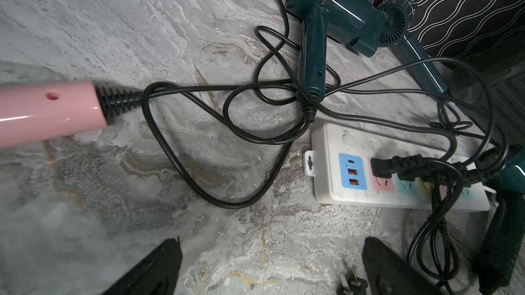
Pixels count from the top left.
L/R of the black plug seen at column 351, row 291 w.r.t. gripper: right
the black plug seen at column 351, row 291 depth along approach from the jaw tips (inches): 1.5
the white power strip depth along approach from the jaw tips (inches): 4.8
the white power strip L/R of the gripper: right
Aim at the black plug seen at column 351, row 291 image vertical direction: down
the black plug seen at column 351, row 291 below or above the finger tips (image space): below
